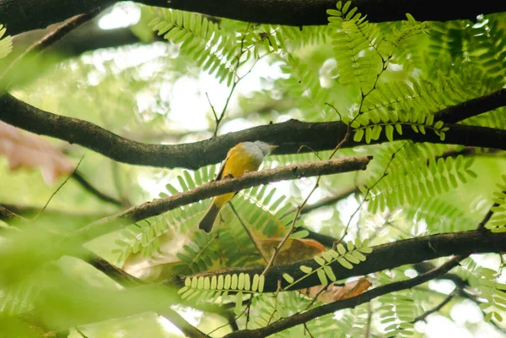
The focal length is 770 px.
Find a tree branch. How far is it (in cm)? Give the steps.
Location: (229, 187)
Edges: (78, 232), (368, 156)
Span in the image = sqrt((368 - 78)**2 + (232 - 156)**2) = 300 px
Physical span ~ 30.4 cm
Distance = focal length * physical span / span in the image = 770 * 30.4 / 300 = 78.0 cm
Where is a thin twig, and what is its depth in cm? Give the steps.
Location: (305, 201)
Edges: (263, 274), (347, 127)
Span in the image = sqrt((347 - 263)**2 + (274 - 127)**2) = 169 px
Physical span ~ 17.6 cm
Distance = focal length * physical span / span in the image = 770 * 17.6 / 169 = 80.2 cm
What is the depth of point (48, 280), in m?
0.483
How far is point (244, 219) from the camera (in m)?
0.955
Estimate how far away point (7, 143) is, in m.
1.015
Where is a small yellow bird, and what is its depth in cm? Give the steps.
Location: (235, 169)
Edges: (199, 228), (257, 141)
Span in the image = sqrt((257 - 199)**2 + (228 - 141)**2) = 105 px
Physical span ~ 13.7 cm
Distance = focal length * physical span / span in the image = 770 * 13.7 / 105 = 100.5 cm
